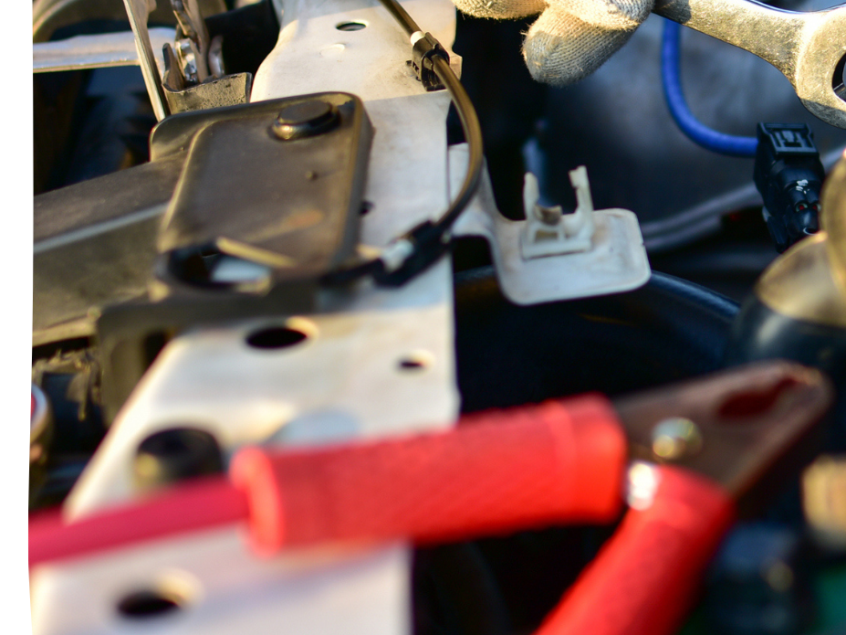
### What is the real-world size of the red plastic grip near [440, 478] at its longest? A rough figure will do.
0.09 meters.

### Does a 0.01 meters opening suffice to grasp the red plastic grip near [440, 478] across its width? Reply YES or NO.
NO.

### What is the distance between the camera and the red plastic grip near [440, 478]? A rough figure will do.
0.39 meters.

